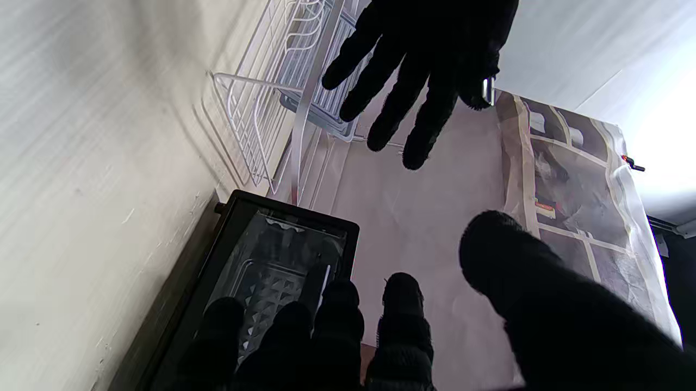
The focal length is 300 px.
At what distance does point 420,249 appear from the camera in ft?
2.305

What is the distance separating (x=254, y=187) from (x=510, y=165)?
0.661 meters

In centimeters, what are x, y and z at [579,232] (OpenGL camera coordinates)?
(57.9, -8.9, -70.0)

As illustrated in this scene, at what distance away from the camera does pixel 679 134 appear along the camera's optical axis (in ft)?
3.412

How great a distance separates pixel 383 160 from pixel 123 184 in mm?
681

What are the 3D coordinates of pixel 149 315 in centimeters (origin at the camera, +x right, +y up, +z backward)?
(-17.9, -11.6, -28.2)

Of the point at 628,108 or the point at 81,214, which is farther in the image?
the point at 628,108

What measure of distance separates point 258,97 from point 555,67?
3.239 ft

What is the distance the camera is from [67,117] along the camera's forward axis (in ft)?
0.478

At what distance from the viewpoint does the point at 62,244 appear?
0.164 meters

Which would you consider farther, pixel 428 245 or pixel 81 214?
pixel 428 245

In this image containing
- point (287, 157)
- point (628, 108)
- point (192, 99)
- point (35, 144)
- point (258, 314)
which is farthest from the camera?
point (628, 108)

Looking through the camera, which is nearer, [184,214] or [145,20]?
[145,20]

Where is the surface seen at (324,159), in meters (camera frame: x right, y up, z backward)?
(-0.033, 0.097, -0.815)

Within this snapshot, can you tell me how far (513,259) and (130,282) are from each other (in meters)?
0.272

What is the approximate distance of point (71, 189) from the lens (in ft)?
0.525

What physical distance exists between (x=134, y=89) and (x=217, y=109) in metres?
0.119

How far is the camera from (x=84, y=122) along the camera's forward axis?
6.14 inches

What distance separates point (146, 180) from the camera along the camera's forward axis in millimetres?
221

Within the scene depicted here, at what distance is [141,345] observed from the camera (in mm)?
282

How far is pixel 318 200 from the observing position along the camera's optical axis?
29.96 inches

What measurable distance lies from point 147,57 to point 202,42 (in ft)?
0.217

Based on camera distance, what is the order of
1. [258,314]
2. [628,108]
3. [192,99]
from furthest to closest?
[628,108]
[258,314]
[192,99]
